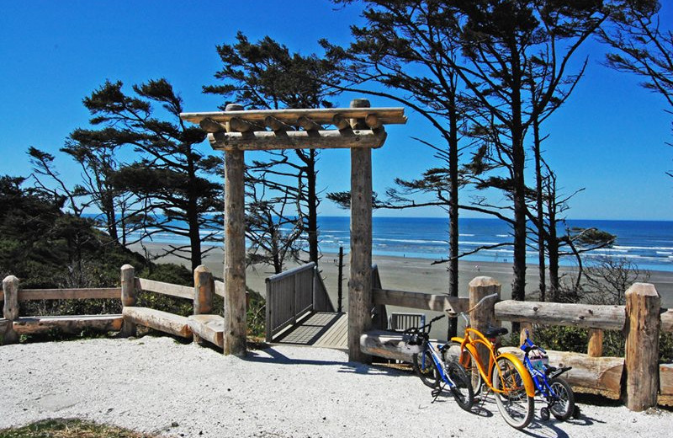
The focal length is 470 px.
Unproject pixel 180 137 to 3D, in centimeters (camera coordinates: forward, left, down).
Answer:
(1789, 588, -306)

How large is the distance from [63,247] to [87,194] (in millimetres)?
3197

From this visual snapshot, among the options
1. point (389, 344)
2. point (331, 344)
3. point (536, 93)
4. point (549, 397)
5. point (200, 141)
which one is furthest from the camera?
point (200, 141)

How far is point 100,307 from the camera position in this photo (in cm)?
1052

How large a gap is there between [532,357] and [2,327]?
8.50 metres

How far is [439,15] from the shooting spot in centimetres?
1231

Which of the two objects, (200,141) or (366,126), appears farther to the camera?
(200,141)

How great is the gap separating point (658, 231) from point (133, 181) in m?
85.3

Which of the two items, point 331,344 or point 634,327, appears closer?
point 634,327

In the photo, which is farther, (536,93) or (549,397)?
(536,93)

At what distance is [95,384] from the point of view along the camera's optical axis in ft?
20.1

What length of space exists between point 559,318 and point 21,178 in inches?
859

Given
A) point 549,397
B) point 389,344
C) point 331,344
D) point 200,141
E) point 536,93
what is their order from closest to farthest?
point 549,397 → point 389,344 → point 331,344 → point 536,93 → point 200,141

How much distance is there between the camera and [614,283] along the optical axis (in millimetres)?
10430

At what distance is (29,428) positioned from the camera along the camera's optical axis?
4797mm

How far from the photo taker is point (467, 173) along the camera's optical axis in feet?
46.1

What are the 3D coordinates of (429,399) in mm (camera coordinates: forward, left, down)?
(5418, -1061, 2060)

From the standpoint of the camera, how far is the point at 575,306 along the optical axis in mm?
5176

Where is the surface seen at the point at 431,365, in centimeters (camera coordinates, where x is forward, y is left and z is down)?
(580, -116, 178)

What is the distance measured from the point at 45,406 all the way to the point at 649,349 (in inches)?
259

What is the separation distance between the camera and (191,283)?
1880 centimetres

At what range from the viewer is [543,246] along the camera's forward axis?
1239 cm

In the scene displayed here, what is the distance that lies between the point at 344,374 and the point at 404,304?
123 cm
